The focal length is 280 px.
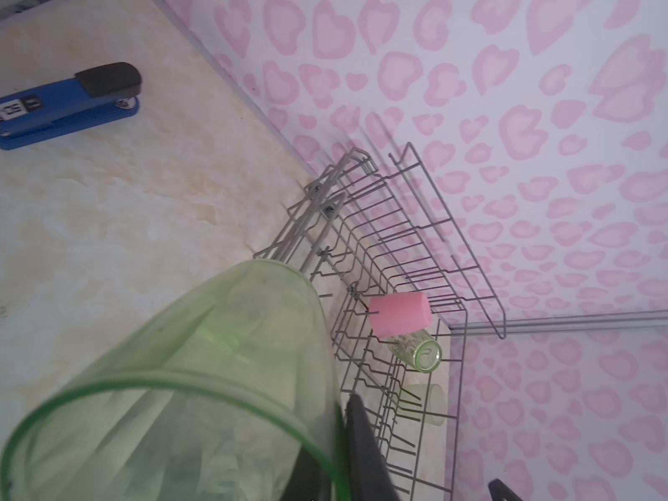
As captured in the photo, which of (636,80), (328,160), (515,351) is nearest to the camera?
(636,80)

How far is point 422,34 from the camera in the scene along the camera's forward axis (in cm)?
40.8

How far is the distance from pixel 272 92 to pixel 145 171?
27.5 centimetres

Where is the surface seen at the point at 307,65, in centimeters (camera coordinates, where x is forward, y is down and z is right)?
(48.1, -29.7, -4.6)

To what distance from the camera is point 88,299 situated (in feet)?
1.008

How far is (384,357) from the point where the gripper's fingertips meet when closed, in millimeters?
614

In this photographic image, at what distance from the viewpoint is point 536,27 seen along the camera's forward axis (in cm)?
37.2

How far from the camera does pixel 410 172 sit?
0.586 metres

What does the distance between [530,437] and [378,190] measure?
0.729 metres

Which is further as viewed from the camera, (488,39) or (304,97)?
(304,97)

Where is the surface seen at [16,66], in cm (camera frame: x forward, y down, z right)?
(30.4, -18.6, -34.2)

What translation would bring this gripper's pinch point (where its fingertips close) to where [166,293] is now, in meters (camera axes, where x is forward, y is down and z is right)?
(0.269, 0.001, -0.217)

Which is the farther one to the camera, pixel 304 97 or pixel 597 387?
pixel 597 387

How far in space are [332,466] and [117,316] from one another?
1.175 ft

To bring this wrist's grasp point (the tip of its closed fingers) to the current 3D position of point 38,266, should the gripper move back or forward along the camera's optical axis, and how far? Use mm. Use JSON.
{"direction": "forward", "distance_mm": 191}

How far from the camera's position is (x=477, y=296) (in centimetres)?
83.6

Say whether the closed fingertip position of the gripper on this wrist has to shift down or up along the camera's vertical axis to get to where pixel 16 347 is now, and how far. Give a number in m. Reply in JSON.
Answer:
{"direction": "down", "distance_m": 0.034}

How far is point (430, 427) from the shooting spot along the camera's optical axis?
746 millimetres

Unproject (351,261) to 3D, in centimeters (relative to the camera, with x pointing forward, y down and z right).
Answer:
(64.3, 2.3, 4.0)

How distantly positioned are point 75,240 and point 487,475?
1003 millimetres

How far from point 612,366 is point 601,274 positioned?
0.241 m

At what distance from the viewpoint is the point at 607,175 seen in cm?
48.8

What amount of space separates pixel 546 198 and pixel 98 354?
74.8 cm

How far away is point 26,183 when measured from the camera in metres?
0.291

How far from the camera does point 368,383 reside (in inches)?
23.75

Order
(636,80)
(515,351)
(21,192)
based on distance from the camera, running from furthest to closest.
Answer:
(515,351) > (636,80) > (21,192)

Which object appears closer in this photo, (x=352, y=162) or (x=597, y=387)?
(x=352, y=162)
